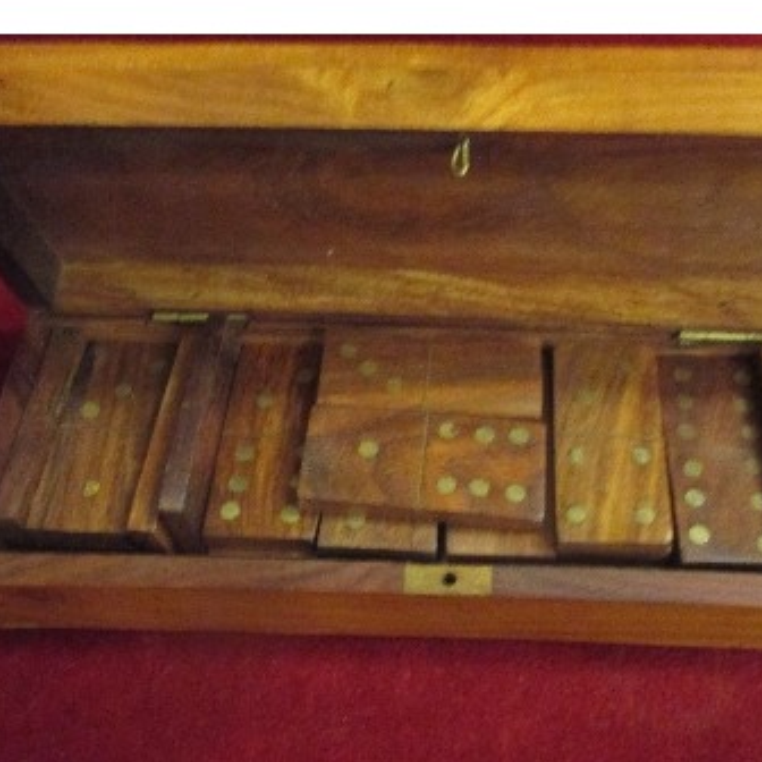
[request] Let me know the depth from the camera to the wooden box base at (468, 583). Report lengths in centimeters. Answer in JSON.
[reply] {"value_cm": 28.6}
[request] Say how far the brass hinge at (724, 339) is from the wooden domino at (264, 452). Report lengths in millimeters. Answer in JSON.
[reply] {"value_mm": 105}
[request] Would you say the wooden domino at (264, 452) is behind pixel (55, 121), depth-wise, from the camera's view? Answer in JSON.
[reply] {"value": true}
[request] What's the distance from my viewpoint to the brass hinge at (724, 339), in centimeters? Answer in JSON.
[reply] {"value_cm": 30.9}
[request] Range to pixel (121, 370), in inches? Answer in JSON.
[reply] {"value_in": 12.4}
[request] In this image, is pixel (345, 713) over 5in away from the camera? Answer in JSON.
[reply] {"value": true}
